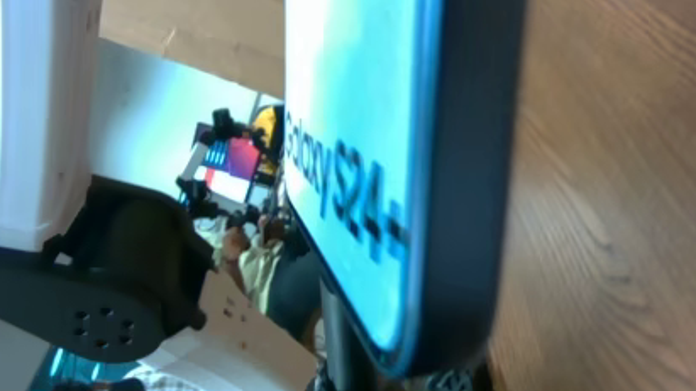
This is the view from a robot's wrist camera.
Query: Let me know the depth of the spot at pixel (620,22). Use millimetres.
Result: 521 mm, roughly.
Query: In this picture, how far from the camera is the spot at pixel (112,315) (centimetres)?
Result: About 29.4 cm.
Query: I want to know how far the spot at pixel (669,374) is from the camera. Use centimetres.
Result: About 35.6 cm.
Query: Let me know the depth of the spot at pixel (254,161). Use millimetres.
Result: I'd say 2537 mm.
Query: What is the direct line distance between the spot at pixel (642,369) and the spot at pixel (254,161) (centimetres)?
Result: Approximately 226.6 cm.
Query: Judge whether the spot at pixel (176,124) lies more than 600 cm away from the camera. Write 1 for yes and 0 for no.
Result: 0
